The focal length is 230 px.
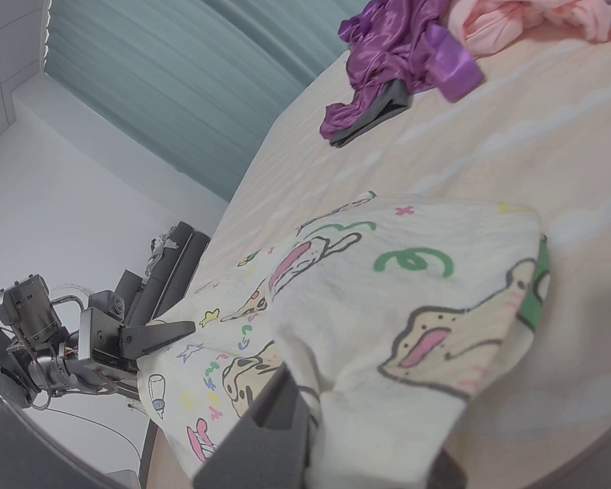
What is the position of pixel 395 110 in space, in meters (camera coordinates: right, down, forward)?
(0.108, -0.161, 0.238)

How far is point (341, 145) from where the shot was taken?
0.32m

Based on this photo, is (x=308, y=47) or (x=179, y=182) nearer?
(x=308, y=47)

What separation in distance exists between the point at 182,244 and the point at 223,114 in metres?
1.17

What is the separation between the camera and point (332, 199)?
25.9 centimetres

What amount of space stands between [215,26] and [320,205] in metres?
1.61

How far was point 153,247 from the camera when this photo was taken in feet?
6.48

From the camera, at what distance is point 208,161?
2004mm

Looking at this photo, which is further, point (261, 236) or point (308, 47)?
point (308, 47)

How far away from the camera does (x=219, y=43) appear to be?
44.13 inches

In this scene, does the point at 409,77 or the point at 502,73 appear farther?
the point at 409,77

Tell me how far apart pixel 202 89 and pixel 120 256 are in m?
1.58

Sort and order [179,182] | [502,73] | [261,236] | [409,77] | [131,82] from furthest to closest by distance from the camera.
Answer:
[179,182], [131,82], [261,236], [409,77], [502,73]

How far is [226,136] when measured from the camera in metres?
1.76

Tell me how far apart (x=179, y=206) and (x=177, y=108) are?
883mm

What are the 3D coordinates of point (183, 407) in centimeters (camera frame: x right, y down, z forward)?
(-9.4, 12.6, 14.7)

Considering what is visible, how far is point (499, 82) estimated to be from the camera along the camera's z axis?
0.13 m

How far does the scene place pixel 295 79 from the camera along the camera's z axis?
1.28 meters

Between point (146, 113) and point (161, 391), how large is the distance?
2.29 m

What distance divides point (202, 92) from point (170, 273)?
57.93 inches

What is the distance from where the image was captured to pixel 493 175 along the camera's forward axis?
113mm

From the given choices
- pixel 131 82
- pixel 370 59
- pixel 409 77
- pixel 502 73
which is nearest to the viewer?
pixel 502 73

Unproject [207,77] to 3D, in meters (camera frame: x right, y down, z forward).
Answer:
(-0.721, -1.165, 1.335)
